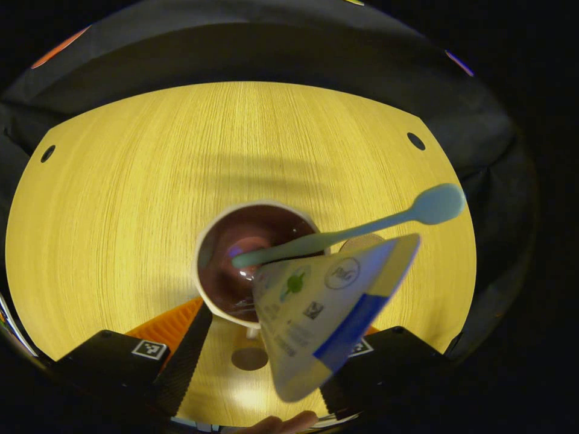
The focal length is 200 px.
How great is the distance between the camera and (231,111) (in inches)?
9.68

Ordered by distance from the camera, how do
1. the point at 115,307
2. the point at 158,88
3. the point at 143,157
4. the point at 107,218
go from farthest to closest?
the point at 158,88
the point at 143,157
the point at 107,218
the point at 115,307

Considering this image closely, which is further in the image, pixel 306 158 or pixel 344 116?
pixel 344 116

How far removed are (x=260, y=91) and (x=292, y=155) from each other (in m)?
0.18

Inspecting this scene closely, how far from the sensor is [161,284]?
149 mm

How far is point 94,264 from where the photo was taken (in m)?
0.13

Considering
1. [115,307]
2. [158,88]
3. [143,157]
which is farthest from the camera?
[158,88]

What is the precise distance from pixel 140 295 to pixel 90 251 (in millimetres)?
96

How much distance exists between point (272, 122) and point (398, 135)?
26.0cm

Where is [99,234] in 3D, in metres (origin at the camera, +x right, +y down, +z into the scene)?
(-0.219, 0.023, 0.142)

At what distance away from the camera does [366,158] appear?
26.1 centimetres

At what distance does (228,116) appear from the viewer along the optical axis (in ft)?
0.79

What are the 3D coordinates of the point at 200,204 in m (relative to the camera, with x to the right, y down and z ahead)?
(-0.093, -0.016, 0.188)

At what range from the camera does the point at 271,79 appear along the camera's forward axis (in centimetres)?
28.8

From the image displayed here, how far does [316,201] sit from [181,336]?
192 millimetres

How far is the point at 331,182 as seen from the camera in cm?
22.9

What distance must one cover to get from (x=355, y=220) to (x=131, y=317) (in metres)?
0.28

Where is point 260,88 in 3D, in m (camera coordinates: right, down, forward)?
(-0.038, -0.273, 0.282)

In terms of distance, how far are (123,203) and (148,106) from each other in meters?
0.23

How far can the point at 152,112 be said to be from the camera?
218 millimetres

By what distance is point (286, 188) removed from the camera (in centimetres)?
21.5

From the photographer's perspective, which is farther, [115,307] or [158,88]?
[158,88]

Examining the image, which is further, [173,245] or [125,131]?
[125,131]
